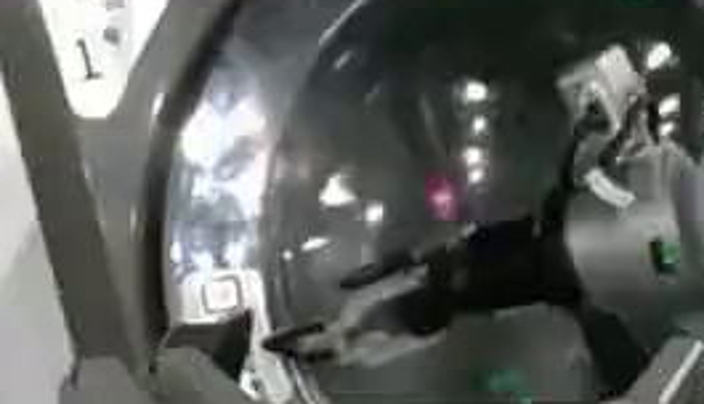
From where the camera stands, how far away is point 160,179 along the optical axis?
0.621 meters

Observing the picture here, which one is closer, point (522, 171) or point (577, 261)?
point (577, 261)

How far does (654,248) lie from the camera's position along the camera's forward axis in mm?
411

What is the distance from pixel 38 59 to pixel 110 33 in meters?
0.055

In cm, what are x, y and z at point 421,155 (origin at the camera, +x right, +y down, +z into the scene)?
(5.3, -3.6, 67.1)

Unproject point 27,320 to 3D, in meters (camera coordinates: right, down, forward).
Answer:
(-0.489, 0.176, 1.363)

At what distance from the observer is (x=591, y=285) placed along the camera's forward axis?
1.410 ft

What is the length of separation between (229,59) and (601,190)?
304 millimetres

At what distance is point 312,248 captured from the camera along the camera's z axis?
64.1 centimetres

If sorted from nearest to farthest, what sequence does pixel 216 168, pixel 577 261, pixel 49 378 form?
pixel 577 261 < pixel 216 168 < pixel 49 378

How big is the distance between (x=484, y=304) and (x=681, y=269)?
0.110 m

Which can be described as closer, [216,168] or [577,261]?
[577,261]

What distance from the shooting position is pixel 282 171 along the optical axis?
624 mm

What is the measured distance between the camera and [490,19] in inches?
26.84

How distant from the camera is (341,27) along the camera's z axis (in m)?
0.635

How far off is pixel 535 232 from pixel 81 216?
0.333 meters

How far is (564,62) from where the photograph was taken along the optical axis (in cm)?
70.2
